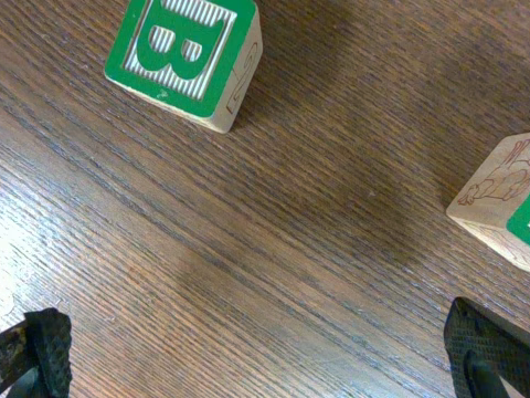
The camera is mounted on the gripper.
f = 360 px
Prompt: gap between jaw tips and the block located at (188,44), in m? Leave out the unit.
Response: 0.073

